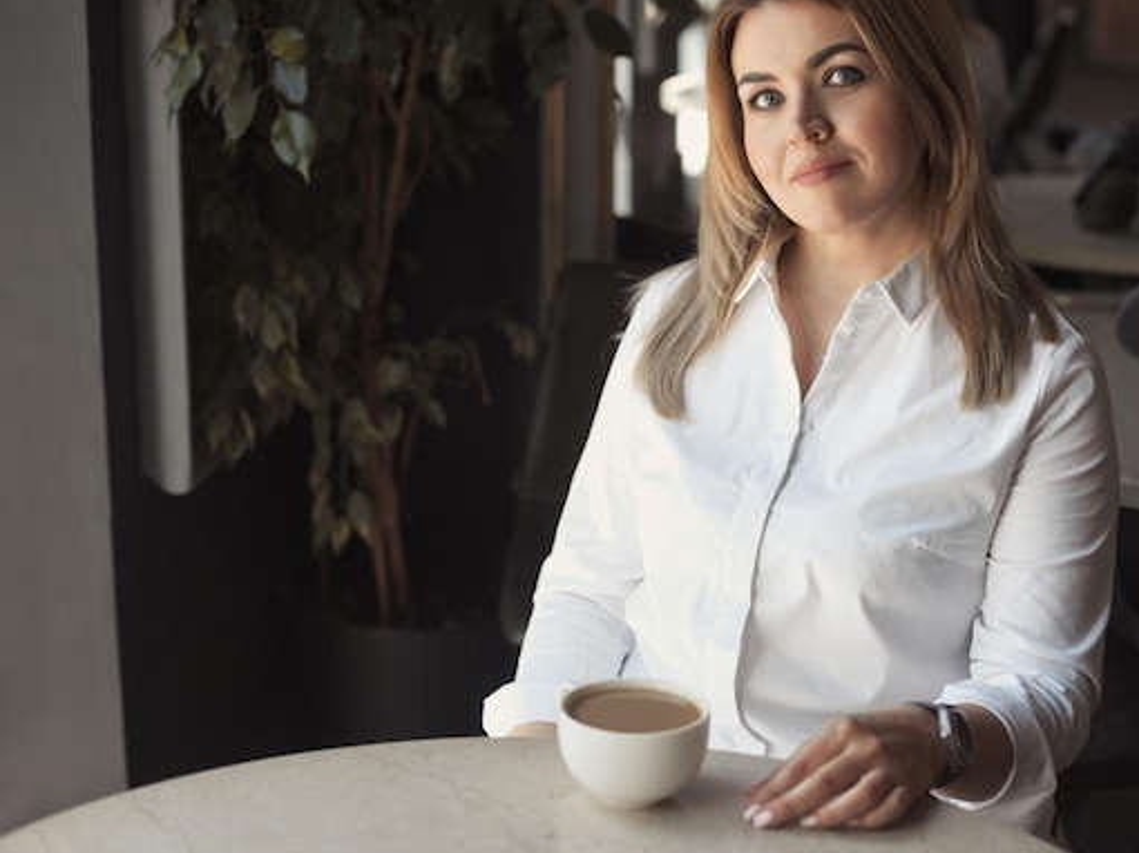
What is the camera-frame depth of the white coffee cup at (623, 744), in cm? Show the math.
Edges: (557, 740), (708, 740)
Real span across the line of sight ≈ 9.9 cm
Apparent span = 708 - 557 = 151 px
Focal length ≈ 2050 px
Depth = focal length × real span / apparent span = 2050 × 9.9 / 151 = 134.4 cm
